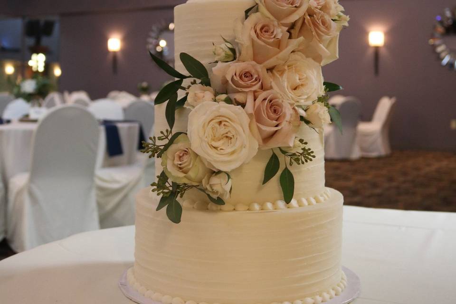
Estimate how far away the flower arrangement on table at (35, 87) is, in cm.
453.9
